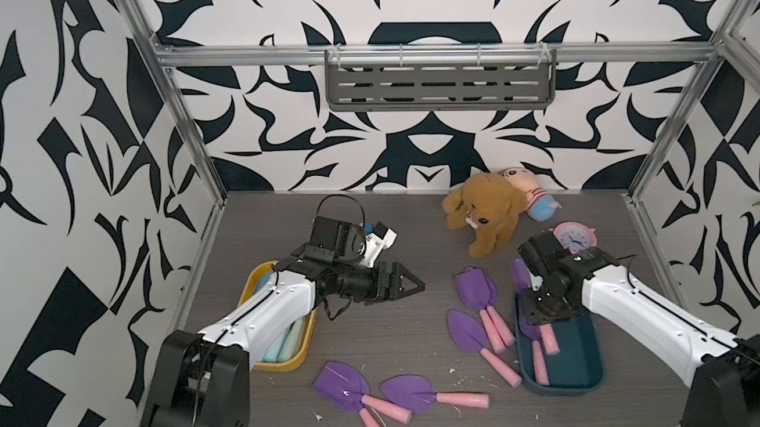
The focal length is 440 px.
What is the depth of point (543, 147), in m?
1.183
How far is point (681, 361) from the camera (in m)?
0.484
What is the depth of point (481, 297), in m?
1.008
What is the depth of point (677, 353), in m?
0.491
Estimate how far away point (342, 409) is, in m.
0.861
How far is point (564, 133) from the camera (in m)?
1.144
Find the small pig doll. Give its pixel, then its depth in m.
(542, 206), 1.119 m
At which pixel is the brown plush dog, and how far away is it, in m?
(489, 206), 0.970 m
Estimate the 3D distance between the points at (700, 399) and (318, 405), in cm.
65.5
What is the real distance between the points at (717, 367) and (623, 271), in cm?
17.6
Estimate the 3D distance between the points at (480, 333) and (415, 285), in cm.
24.7
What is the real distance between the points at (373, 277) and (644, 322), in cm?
41.9
